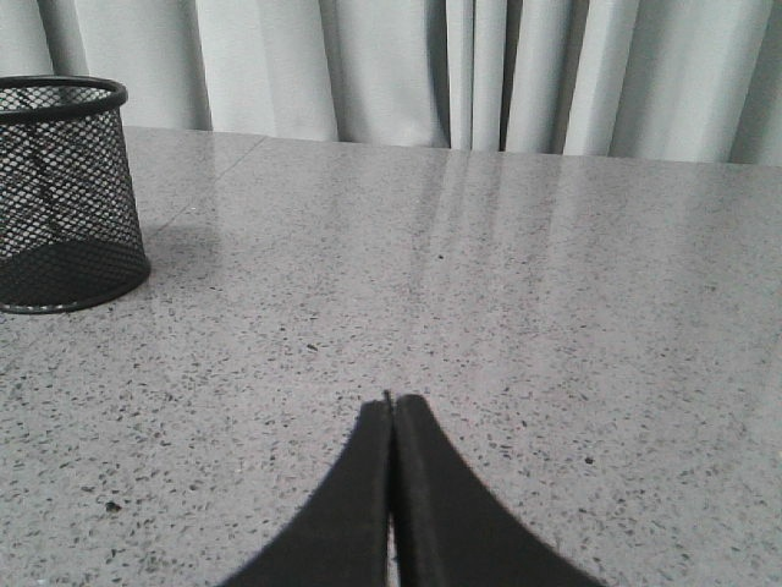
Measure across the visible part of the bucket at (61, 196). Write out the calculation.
Real size ≈ 12.3 cm
Opposite edges: (75, 77), (75, 310)
Size in the image = 310 - 77 = 233 px
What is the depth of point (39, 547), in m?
0.18
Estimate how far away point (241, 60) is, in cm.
57.3
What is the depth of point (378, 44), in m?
0.58
